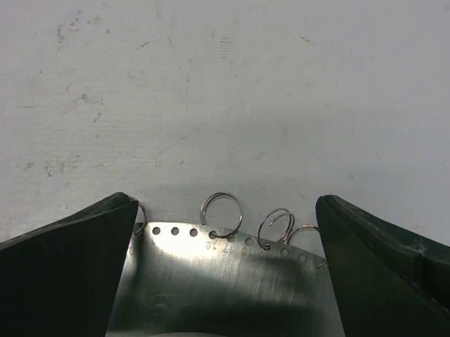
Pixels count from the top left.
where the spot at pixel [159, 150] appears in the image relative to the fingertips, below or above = Above.
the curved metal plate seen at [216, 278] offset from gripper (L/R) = 0.5 centimeters left.
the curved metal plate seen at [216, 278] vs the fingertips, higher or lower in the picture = Lower.
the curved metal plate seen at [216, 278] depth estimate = 16.1 centimeters.
